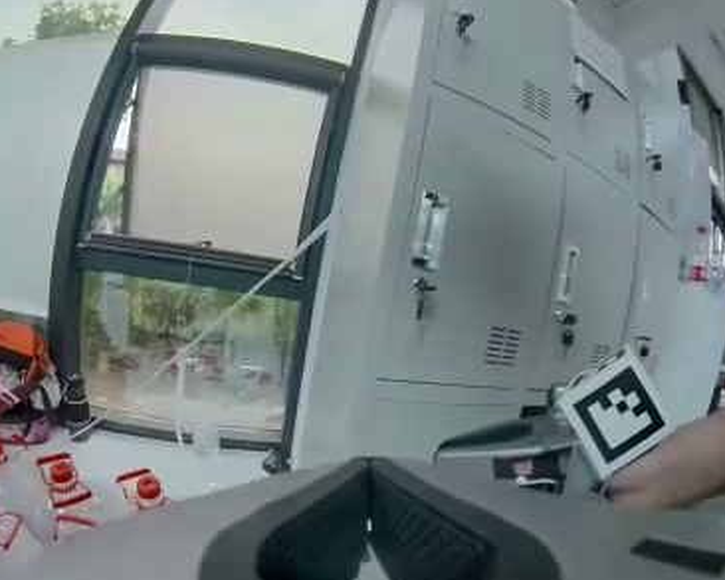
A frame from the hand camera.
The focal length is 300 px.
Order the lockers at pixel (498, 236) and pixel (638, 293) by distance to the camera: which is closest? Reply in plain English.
Pretty sure it's the lockers at pixel (498, 236).
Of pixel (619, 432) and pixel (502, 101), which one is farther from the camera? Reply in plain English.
Pixel (502, 101) sits farther back.
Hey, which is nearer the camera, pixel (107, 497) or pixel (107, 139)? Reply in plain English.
Pixel (107, 497), I think.
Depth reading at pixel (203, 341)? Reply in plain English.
It's 1.098 m away.
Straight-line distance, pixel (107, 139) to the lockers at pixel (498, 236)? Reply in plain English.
Straight line: 1.358 m.
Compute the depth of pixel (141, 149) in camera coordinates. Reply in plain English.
It's about 1.017 m away.
